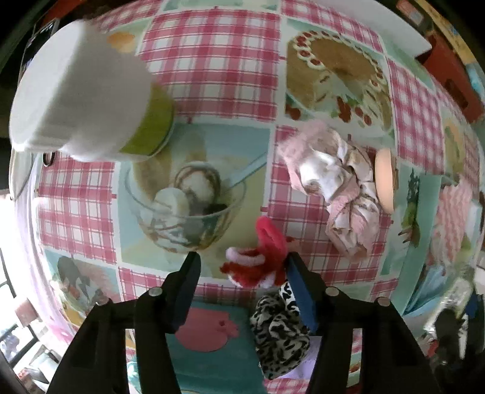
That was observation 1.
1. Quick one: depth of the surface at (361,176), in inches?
4.3
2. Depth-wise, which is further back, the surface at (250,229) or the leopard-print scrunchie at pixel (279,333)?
surface at (250,229)
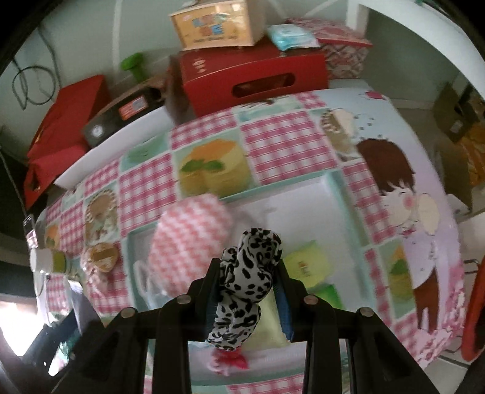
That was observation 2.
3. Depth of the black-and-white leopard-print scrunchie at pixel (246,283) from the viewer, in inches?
3.5
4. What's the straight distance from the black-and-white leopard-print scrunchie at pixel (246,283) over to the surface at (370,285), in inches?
6.7
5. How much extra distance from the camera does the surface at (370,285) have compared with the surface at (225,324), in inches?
2.9
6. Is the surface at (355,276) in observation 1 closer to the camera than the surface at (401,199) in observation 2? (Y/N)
Y
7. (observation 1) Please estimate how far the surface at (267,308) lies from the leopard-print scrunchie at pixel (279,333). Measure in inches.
0.8
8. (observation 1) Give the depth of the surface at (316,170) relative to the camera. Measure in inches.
4.2
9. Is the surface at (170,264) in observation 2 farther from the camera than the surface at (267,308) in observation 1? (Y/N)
Y
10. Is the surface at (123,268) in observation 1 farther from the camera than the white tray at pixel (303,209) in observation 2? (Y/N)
N
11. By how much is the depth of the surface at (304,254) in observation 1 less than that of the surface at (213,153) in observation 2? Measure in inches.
6.2
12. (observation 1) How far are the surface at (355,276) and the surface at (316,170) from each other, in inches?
4.3
